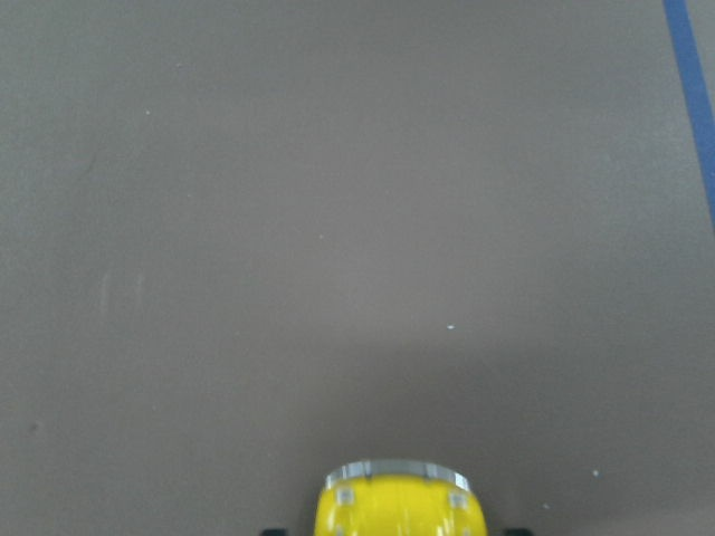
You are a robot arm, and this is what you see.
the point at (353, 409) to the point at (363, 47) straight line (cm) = 15.1
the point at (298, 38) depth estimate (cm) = 22.3
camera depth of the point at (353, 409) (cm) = 17.7
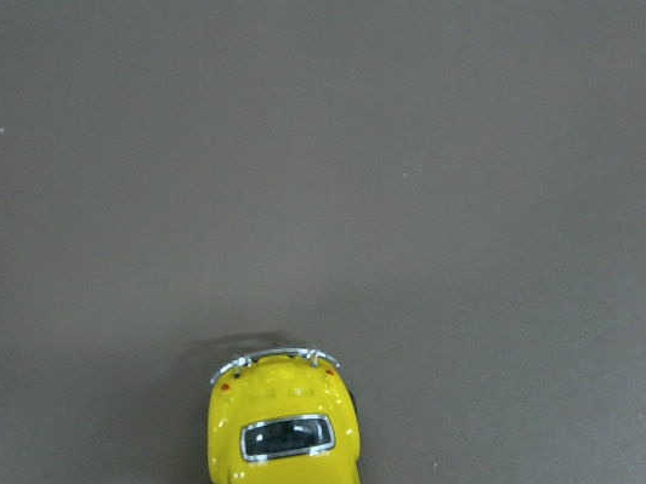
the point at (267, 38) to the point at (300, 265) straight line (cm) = 8.5
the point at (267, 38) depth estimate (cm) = 20.9
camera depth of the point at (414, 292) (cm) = 19.9
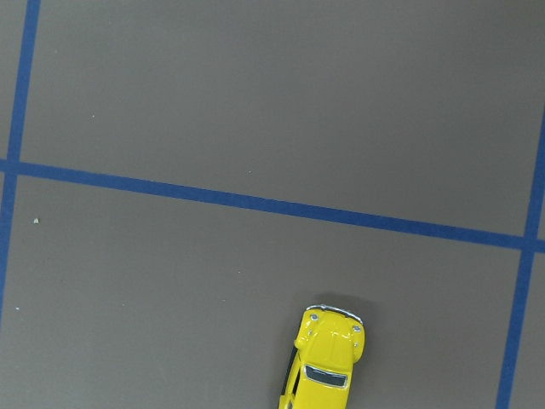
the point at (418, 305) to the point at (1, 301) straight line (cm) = 32.4
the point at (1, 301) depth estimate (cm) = 30.7
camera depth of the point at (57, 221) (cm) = 30.3
